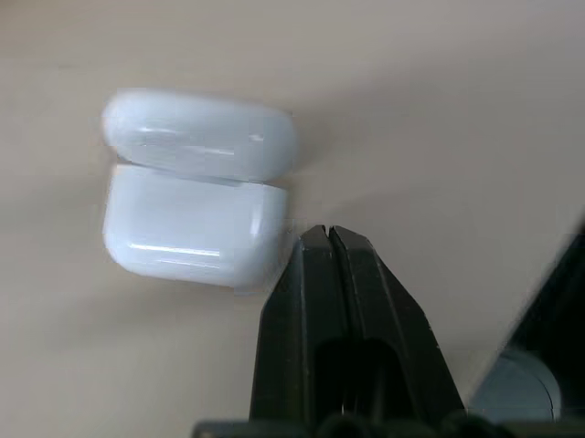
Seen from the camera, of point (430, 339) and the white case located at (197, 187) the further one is the white case located at (197, 187).
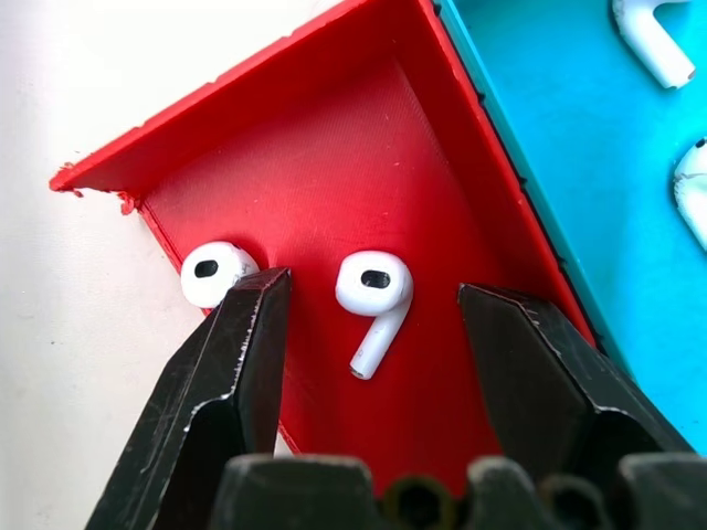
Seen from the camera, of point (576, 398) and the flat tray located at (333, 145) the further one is the flat tray located at (333, 145).
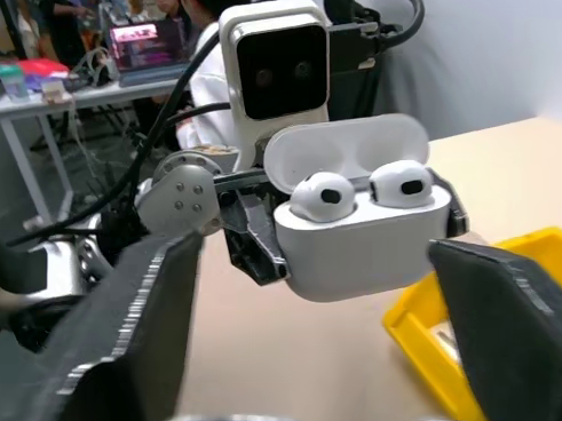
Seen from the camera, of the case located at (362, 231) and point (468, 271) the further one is the case located at (362, 231).
